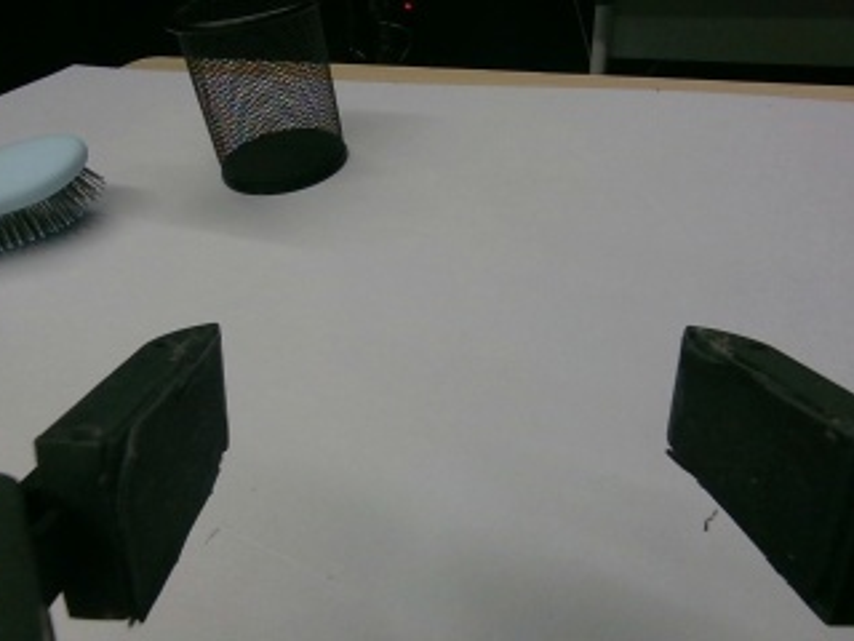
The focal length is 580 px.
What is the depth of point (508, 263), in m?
0.27
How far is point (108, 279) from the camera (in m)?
0.30
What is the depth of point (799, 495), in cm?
7.0
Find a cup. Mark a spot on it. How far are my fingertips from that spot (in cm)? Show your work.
Where the fingertips would meet: pixel (442, 353), depth ≈ 11.2 cm
Cup: pixel (254, 46), depth ≈ 29.7 cm
Forward = object depth − fingertip depth = 29.7 − 11.2 = 18.5 cm
Right of the fingertips ≈ -8.1 cm
Down from the fingertips ≈ -14.6 cm
Total distance = √(forward² + right² + down²) = √(18.5² + (-8.1)² + (-14.6)²) = 24.9 cm
